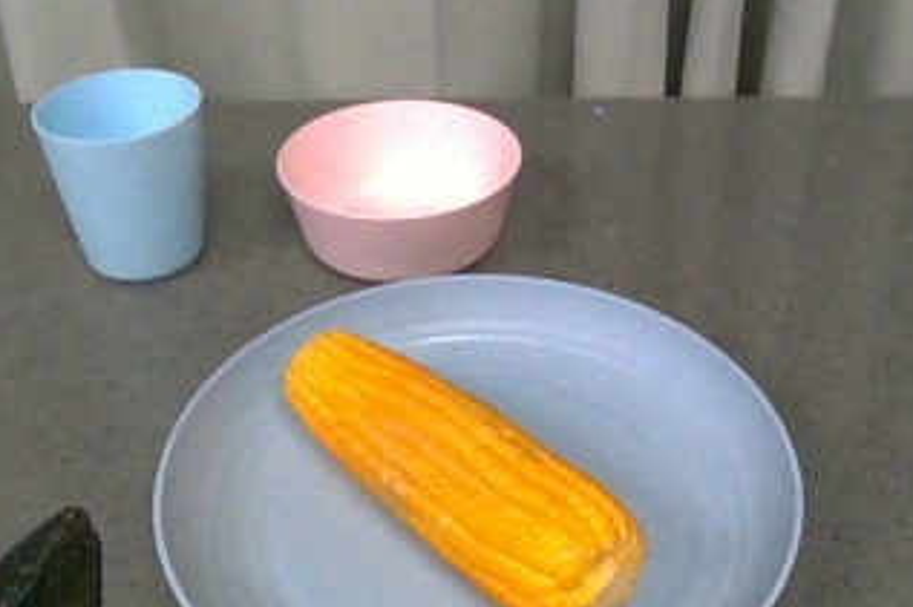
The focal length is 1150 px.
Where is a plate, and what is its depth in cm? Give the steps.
Location: (275, 553)
Edge pixels: (151, 512), (804, 512)
Span in the image = 804 - 151 = 653 px
Physical span ≈ 21.6 cm
Depth = focal length × physical span / span in the image = 1150 × 21.6 / 653 = 38.0 cm
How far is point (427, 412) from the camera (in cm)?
39.1
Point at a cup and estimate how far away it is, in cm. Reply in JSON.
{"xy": [122, 171], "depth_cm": 50.4}
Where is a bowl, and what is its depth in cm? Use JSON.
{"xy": [398, 185], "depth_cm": 60.6}
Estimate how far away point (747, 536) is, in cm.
38.7
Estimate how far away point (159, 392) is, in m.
0.476
